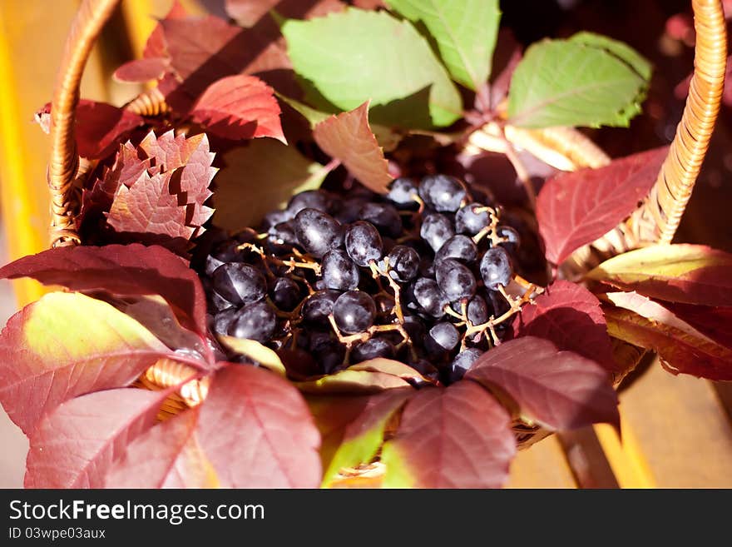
[INFO] the bunch of dark grapes at pixel (370, 277) z distance from camera: 380mm
[INFO] the red autumn leaf at pixel (550, 383) z distance from camera: 313mm
[INFO] the grape stem at pixel (281, 261) z distance from camera: 373mm
[INFO] the dark blue grape at pixel (239, 283) z distance from camera: 356mm
